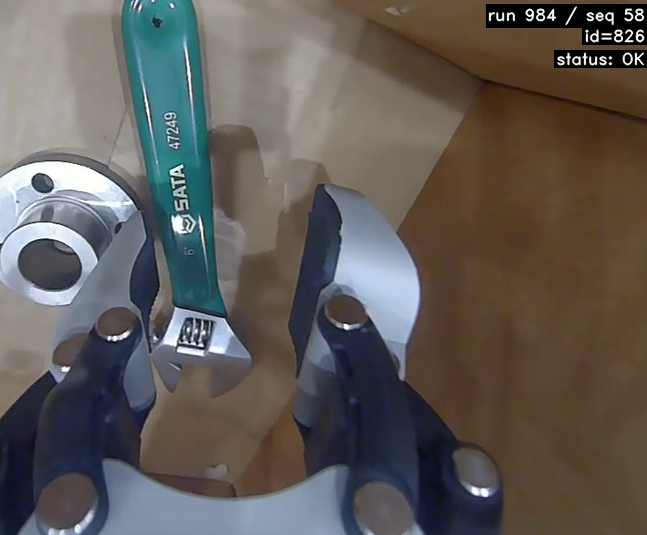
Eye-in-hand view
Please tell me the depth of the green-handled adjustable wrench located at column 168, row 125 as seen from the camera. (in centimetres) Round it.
That's 11cm.

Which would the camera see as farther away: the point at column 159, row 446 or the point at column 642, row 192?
That would be the point at column 159, row 446.

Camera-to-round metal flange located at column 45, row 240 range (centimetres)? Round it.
Around 12cm.

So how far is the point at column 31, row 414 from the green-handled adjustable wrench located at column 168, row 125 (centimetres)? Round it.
About 8cm, straight-line.

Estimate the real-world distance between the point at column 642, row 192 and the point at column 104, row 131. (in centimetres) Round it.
Roughly 14cm in a straight line.

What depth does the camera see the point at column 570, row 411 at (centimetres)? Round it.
I'd estimate 11cm.

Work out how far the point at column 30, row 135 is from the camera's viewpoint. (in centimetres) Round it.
11cm from the camera.

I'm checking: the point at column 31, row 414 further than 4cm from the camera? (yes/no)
yes

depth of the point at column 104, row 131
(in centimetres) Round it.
Roughly 12cm from the viewpoint.

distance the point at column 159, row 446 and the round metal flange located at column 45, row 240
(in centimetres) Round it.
About 13cm.

